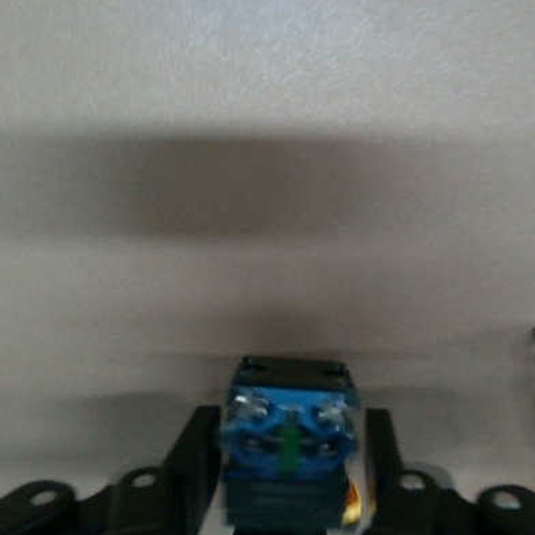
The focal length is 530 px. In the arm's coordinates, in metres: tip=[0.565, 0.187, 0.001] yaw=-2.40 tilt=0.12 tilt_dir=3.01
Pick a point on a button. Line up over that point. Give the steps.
Button: pixel (290, 442)
Where the gripper would land: (296, 440)
Error right in the picture ≈ -0.001 m
Error up in the picture ≈ 0.013 m
Picture right, in the arm's axes = (cos(yaw), sin(yaw)) = (cos(-2.40), sin(-2.40)) = (-0.737, -0.675)
Picture up, in the arm's axes = (-sin(yaw), cos(yaw)) = (0.675, -0.737)
Move = error right · picture right + error up · picture up = -0.001 · (-0.737, -0.675) + 0.013 · (0.675, -0.737) = (0.010, -0.009) m
Target = tip + move = (0.565, 0.187) + (0.010, -0.009) = (0.575, 0.178) m
Distance to move = √(0.010² + (-0.009)²) = 0.013 m
Lined up before moving (within 0.02 m)? 0.013 < 0.02, so yes
